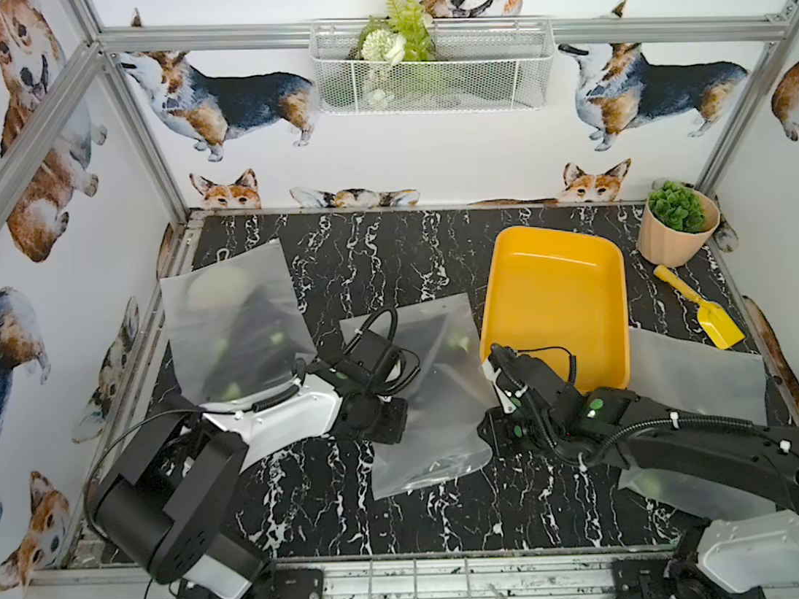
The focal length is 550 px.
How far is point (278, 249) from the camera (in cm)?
114.0
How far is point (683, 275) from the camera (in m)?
1.116
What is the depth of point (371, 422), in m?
0.768
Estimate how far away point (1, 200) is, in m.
0.686
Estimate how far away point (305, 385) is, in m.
0.623
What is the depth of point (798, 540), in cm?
51.3
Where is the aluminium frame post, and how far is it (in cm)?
(89, 66), 92.0 cm
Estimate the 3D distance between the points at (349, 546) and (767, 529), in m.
0.542
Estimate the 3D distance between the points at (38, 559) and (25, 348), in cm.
31.1
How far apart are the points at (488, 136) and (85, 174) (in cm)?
74.7
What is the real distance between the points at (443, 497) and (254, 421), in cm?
43.6
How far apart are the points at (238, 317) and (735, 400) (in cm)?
90.3
